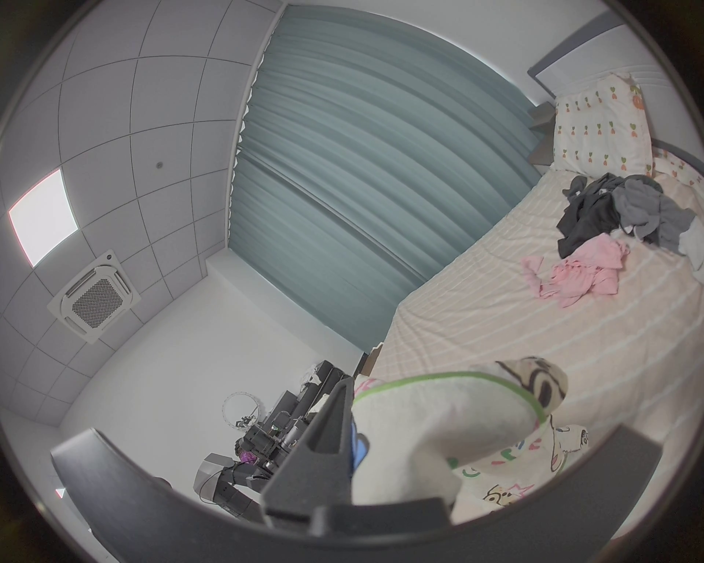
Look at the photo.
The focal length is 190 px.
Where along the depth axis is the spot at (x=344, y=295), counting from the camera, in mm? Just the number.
2292
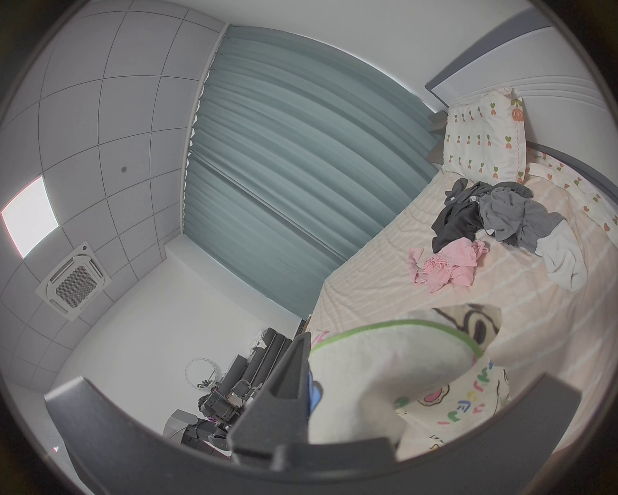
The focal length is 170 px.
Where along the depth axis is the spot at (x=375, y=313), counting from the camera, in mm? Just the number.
793
